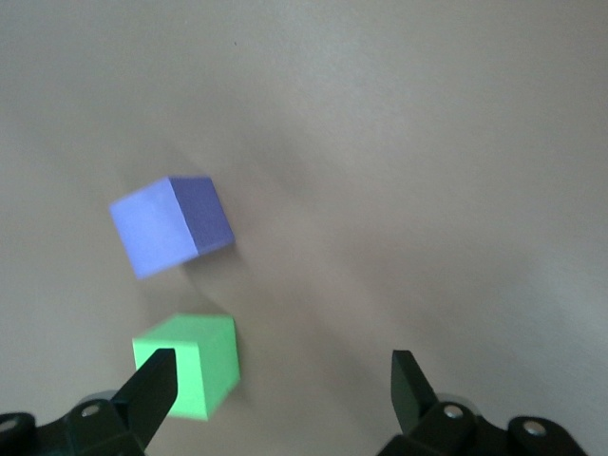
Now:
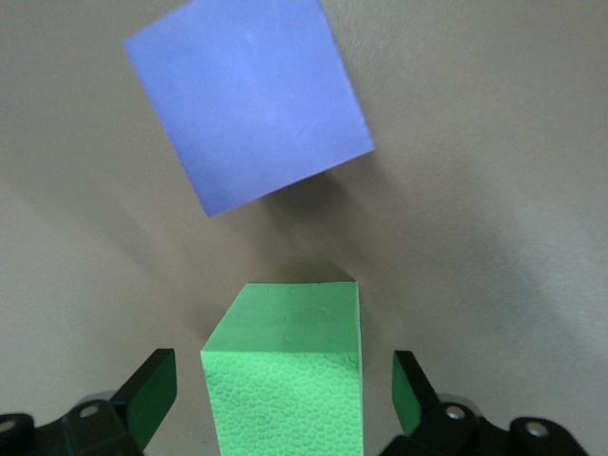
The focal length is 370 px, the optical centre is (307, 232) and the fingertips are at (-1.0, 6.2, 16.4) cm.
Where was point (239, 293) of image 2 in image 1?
[169, 317]
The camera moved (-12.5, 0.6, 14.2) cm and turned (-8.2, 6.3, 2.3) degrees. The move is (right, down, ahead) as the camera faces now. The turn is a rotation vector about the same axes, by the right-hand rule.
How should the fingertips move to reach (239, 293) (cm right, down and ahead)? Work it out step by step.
Match in image 1: (169, 317)
Lens distortion: small
Corrected for the turn = (169, 317) rotated by (8.2, -6.3, -2.3) degrees = (127, 272)
Parallax in x = 127 - 239 = -112 px
Pixels from centre = 127 - 307 = -180 px
Depth = (focal length * move right - pixels from centre * move ahead) / parallax = (370 * (-12.5) - (-180) * 14.2) / (-112) = (-4625 - (-2556)) / (-112) = -2069 / (-112) = 18.5 cm
Right of the camera = (x - centre x) * depth / focal length = (239 - 307) * 18.5 / 370 = -3.4 cm
Down from the camera = (y - centre y) * depth / focal length = (293 - 232) * 18.5 / 370 = 3.0 cm
From the fingertips = (right, down, depth) - fingertips = (-3.4, 3.0, 18.5) - (-1.0, 6.2, 16.4) = (-2.4, -3.2, 2.1) cm
Between the fingers? no
